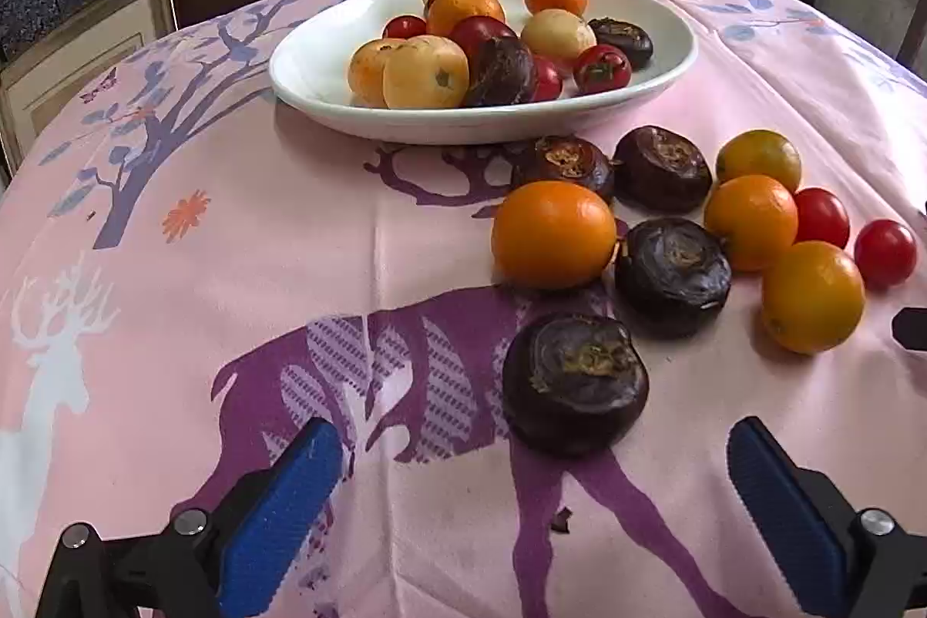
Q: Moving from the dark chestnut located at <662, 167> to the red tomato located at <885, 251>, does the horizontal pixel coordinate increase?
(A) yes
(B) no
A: A
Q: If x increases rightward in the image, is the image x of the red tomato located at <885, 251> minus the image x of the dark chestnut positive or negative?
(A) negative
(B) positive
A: B
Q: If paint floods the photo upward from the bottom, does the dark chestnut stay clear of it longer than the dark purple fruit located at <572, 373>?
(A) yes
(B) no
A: A
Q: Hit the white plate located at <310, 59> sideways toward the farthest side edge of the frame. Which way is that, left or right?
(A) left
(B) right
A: B
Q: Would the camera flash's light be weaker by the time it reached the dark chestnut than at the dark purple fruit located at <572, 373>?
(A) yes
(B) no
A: A
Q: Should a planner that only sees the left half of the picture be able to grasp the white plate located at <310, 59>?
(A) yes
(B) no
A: A
